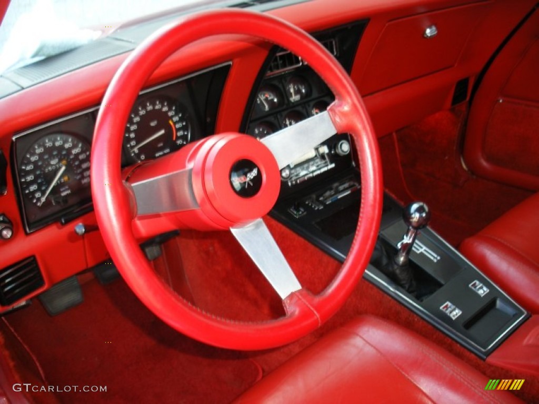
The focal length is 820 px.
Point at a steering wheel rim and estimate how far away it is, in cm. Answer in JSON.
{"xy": [123, 209], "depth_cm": 83.8}
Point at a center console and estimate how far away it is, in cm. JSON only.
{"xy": [339, 201], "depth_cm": 131.6}
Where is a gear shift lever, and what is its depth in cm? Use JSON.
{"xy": [413, 224], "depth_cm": 112.2}
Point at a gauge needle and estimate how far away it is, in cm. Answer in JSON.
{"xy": [51, 184], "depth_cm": 106.6}
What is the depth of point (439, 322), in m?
1.144
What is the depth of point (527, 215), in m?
1.287
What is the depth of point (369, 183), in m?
0.987
